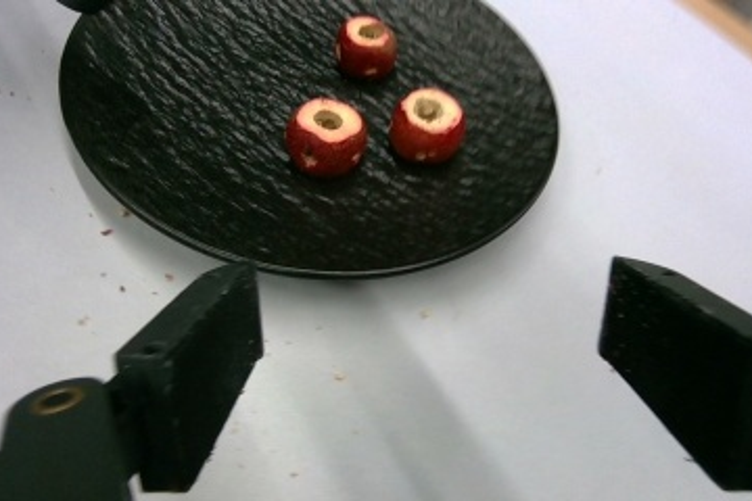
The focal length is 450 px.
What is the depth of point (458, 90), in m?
0.221
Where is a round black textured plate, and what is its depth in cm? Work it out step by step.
Location: (193, 74)
Edge pixels: (74, 138), (556, 138)
Apparent span = 556 − 74 = 482 px
True span ≈ 18.7 cm
Depth = focal length × true span ÷ apparent span = 450 × 18.7 ÷ 482 = 17.5 cm
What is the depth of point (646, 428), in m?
0.161
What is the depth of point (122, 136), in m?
0.162
